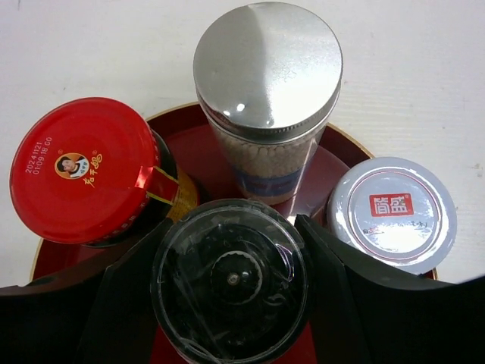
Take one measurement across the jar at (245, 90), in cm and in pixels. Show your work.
Real size ≈ 5.6 cm
Endpoints: (193, 68), (325, 123)
Apparent size = sqrt((325 - 193)^2 + (123 - 68)^2) = 143 px
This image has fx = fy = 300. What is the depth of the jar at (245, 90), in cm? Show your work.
Distance from the camera = focal length * real size / apparent size = 300 * 5.6 / 143 = 11.7 cm
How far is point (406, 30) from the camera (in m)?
0.283
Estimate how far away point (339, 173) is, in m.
0.250
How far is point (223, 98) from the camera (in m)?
0.111
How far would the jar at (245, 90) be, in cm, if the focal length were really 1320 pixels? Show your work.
Distance from the camera = focal length * real size / apparent size = 1320 * 5.6 / 143 = 51.7 cm
